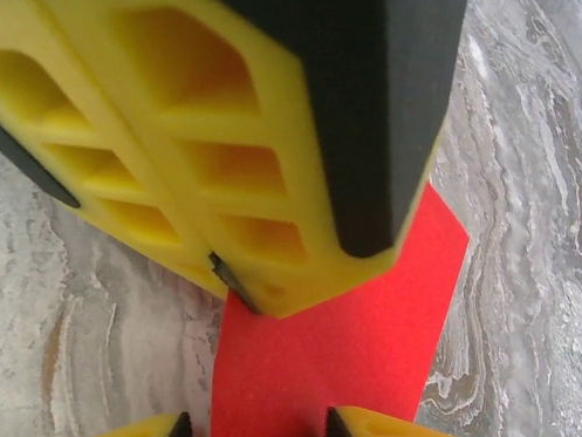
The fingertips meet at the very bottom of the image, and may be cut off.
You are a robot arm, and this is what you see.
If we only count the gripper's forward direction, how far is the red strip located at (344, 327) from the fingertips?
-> 0.029 meters
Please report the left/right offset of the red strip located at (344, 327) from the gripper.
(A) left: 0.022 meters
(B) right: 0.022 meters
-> B
